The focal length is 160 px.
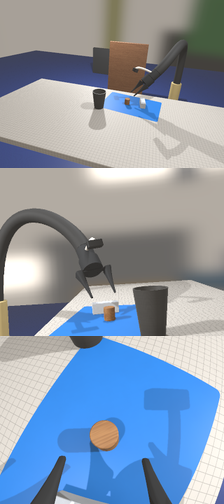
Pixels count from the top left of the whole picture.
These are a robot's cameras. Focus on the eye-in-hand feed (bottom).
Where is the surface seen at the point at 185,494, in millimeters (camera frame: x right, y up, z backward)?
(103, -104, -192)

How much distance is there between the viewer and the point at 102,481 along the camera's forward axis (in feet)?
0.670

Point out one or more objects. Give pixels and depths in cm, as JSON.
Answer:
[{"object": "cylinder", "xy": [104, 435], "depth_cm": 18.2}]

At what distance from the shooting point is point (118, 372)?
9.71 inches

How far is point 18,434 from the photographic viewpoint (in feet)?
0.751

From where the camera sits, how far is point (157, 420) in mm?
222

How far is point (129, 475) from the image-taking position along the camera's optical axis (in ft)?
0.671

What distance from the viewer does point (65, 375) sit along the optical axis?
9.91 inches

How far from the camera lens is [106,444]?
179 mm

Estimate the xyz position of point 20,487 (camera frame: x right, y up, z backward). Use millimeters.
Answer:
(-140, -106, -205)

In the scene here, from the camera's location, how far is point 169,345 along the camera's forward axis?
0.847 ft

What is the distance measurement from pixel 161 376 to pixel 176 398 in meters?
0.044

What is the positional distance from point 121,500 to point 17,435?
0.620ft
